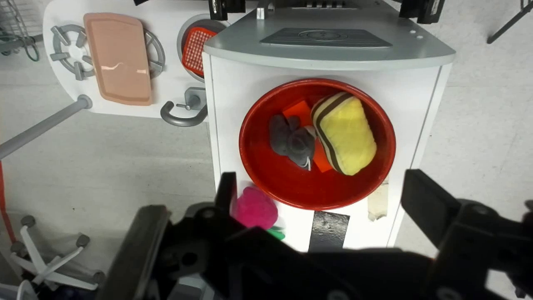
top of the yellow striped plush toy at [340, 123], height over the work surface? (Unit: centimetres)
About 5.9 cm.
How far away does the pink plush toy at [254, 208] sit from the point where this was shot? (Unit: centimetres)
About 39.5 cm.
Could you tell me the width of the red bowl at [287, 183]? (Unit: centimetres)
About 15.7 cm.
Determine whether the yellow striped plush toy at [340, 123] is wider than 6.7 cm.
No.
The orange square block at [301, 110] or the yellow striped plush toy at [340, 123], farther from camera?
The orange square block.
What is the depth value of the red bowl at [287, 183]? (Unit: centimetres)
About 37.1 cm.
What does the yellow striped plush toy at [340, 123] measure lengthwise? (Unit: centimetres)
About 8.3 cm.
